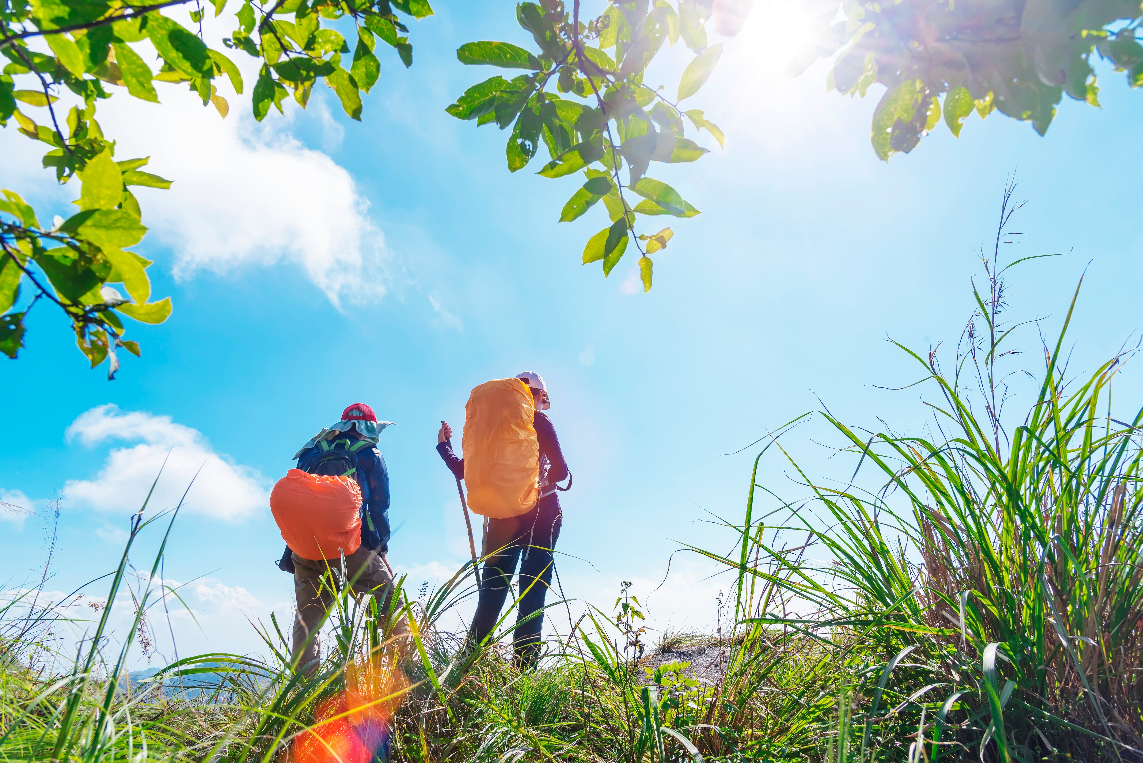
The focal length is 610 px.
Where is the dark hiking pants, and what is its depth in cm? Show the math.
Location: (533, 575)
Edges: (517, 659), (540, 499)
Apparent span = sqrt((540 - 517)^2 + (659 - 499)^2) = 162 px
Real span ≈ 84.4 cm
Depth = focal length * real span / apparent span = 610 * 84.4 / 162 = 317.8 cm
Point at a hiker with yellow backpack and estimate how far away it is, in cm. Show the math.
Location: (512, 499)
Edges: (505, 380), (521, 666)
Apparent span = sqrt((521 - 505)^2 + (666 - 380)^2) = 286 px
Real span ≈ 150.4 cm
Depth = focal length * real span / apparent span = 610 * 150.4 / 286 = 320.8 cm
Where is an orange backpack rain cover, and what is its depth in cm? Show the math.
Location: (501, 449)
Edges: (500, 379), (503, 518)
Apparent span = sqrt((503 - 500)^2 + (518 - 379)^2) = 139 px
Real span ≈ 72.5 cm
Depth = focal length * real span / apparent span = 610 * 72.5 / 139 = 318.2 cm
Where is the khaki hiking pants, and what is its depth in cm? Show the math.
Location: (324, 596)
Edges: (294, 636), (377, 553)
Apparent span = sqrt((377 - 294)^2 + (636 - 553)^2) = 117 px
Real span ≈ 62.2 cm
Depth = focal length * real span / apparent span = 610 * 62.2 / 117 = 324.3 cm
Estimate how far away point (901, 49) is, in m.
1.22
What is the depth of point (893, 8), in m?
1.21
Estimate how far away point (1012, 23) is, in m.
1.15
